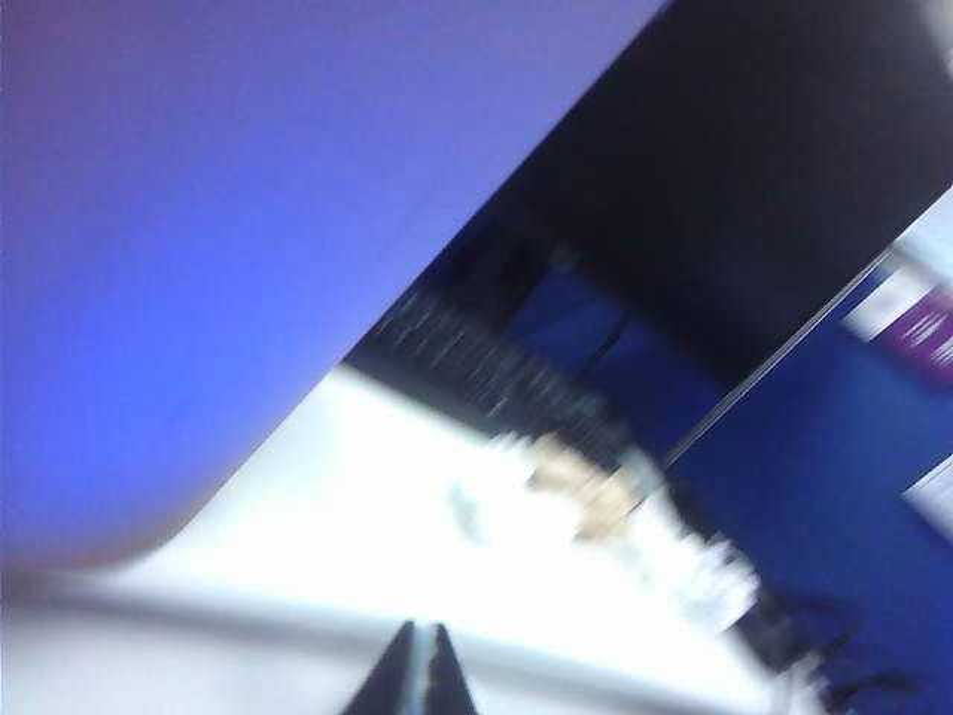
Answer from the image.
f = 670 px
Query: From the camera's view, compared with the pink trash can located at x=225, y=224, is the tan paper ball located at x=581, y=483 right or left?
Result: right
Query: With the camera as the reference point, is the tan paper ball located at x=581, y=483 closer or farther than the pink trash can located at x=225, y=224?
Result: farther
Query: vertically in the picture, does the tan paper ball located at x=581, y=483 go down or up to reach the pink trash can located at x=225, y=224?
Result: up
